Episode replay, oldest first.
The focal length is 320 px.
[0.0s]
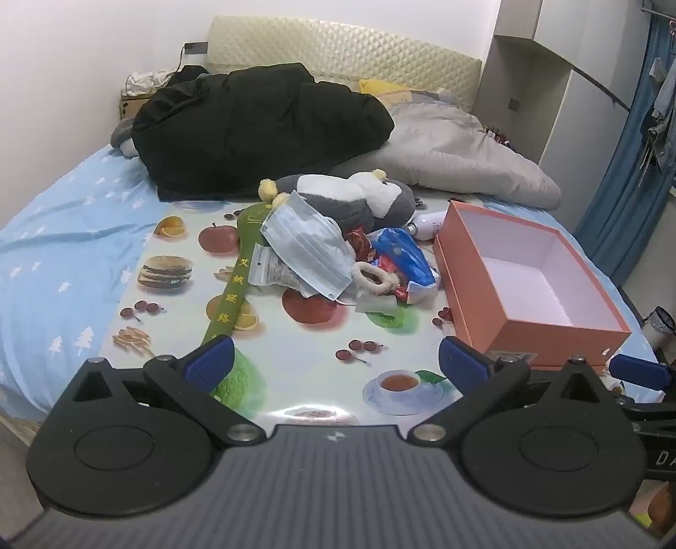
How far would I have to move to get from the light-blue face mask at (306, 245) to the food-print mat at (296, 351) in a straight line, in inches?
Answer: Approx. 6.5 in.
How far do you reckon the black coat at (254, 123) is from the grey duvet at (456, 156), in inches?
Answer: Approx. 23.2 in.
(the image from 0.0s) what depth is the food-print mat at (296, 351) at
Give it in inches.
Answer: Approx. 16.3 in.
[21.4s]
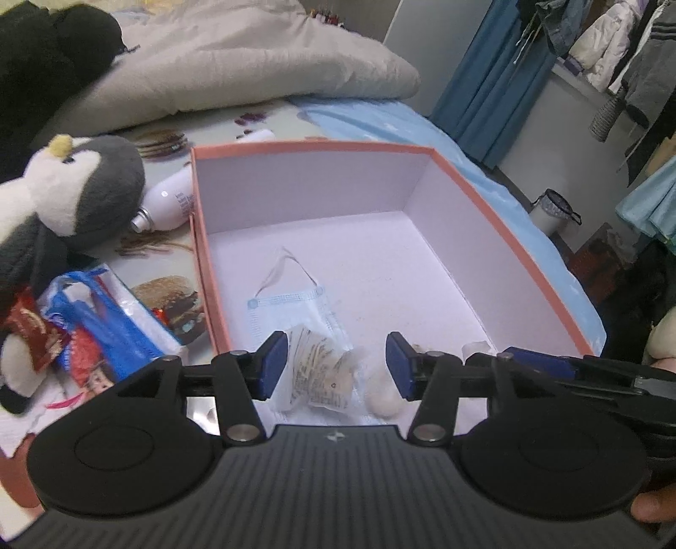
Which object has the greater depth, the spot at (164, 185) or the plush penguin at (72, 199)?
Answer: The spot at (164, 185).
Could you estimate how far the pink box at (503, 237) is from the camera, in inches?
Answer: Approx. 12.8 in.
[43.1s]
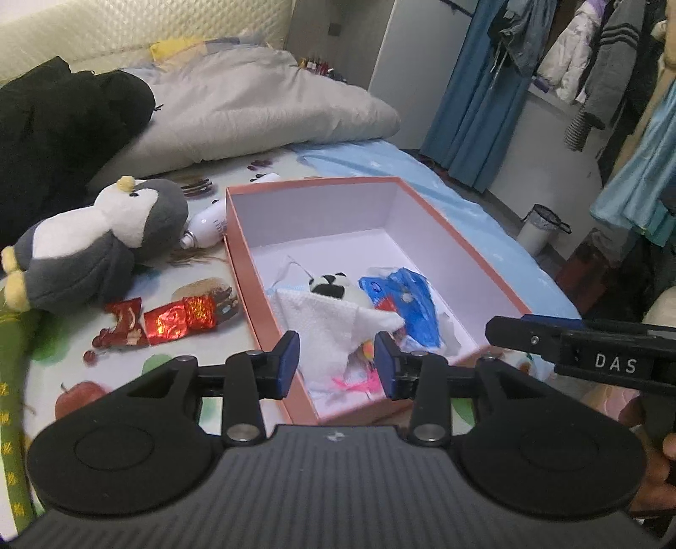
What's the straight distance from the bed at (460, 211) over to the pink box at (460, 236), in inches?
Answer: Approx. 12.9 in.
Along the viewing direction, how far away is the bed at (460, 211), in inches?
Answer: Approx. 29.2 in.
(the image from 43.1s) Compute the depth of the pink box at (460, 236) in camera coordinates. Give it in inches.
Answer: Approx. 17.8 in.
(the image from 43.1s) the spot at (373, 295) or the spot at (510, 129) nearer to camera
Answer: The spot at (373, 295).
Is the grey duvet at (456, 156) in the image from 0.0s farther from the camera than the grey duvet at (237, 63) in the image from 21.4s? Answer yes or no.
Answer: Yes.
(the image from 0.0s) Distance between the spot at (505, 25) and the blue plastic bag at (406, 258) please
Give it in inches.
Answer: Approx. 80.1 in.
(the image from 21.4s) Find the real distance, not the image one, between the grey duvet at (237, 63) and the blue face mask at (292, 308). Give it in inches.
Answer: Approx. 16.8 in.
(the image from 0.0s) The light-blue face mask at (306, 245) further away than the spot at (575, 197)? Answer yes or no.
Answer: No.
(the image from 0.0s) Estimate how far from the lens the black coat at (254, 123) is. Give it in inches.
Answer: Approx. 26.7 in.
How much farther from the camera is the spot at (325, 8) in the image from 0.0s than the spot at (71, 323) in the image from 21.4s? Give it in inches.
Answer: 52.8 in.
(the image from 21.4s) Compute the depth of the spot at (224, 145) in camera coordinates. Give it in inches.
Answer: Approx. 10.8 in.
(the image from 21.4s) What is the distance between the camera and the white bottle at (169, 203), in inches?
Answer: Approx. 12.2 in.
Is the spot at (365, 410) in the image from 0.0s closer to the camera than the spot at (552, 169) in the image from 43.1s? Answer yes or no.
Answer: Yes.
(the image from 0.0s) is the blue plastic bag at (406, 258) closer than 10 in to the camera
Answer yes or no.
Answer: No.
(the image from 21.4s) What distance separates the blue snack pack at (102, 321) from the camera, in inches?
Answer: Approx. 7.4 in.
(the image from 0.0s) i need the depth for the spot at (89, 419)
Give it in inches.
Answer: Approx. 2.0 in.
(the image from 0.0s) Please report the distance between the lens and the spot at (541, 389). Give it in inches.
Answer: Approx. 3.0 in.
